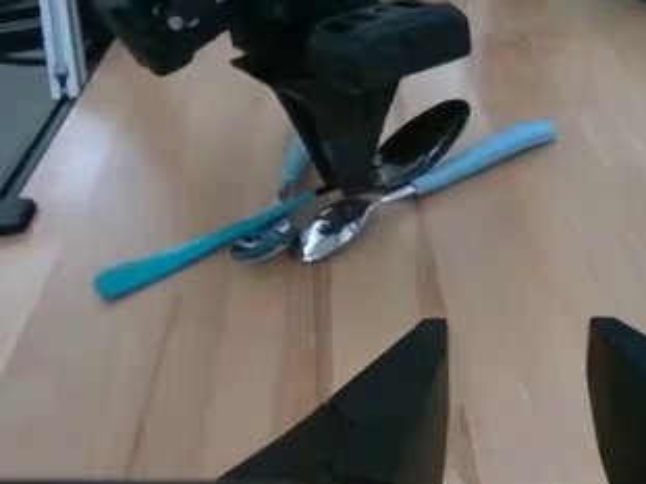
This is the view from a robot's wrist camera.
Question: whats closer to the camera the point at x=389, y=453 or the point at x=352, y=320
[a] the point at x=389, y=453
[b] the point at x=352, y=320
Answer: [a]

Question: Depth of the point at x=208, y=404 from the viewer?
[a] 10.5 inches
[b] 15.6 inches
Answer: [a]

Question: Which lies at a shorter distance from the camera: the point at x=131, y=219 or the point at x=572, y=383?
[a] the point at x=572, y=383
[b] the point at x=131, y=219
Answer: [a]

Question: How far away from the viewer does the point at x=443, y=279 sit?
[a] 17.4 inches
[b] 26.8 inches
[c] 41.2 inches
[d] 11.3 inches
Answer: [d]

Question: The point at x=32, y=229 is how far from the camera?
[a] 15.5 inches
[b] 9.1 inches
Answer: [a]

Question: Can you measure the point at x=572, y=383 to the point at x=131, y=219?
[a] 2.1 inches
[b] 4.5 inches
[c] 9.8 inches
[d] 21.2 inches
Answer: [c]

Question: Estimate the distance that separates the point at x=389, y=453 and the point at x=208, y=404.
[a] 8.4 inches
[b] 15.8 inches
Answer: [a]

